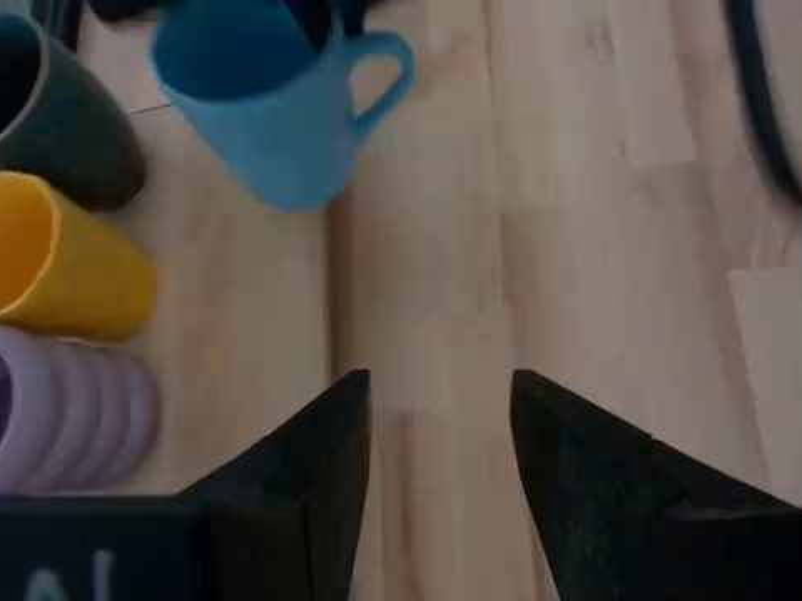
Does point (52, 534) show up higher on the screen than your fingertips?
No
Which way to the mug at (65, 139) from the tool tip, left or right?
Left
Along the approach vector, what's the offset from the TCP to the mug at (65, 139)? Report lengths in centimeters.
23.1 centimeters
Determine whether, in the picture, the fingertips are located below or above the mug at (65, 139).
Below
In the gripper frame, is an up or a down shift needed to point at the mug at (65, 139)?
Up
